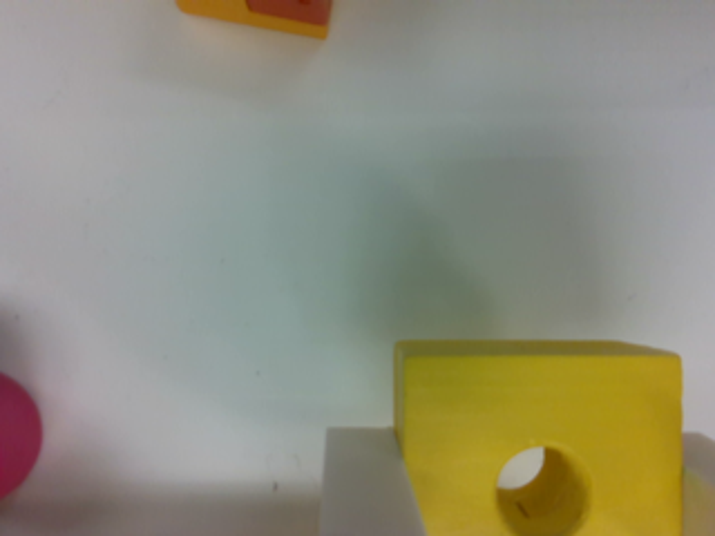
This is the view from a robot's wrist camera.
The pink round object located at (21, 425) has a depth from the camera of 17.5 centimeters.
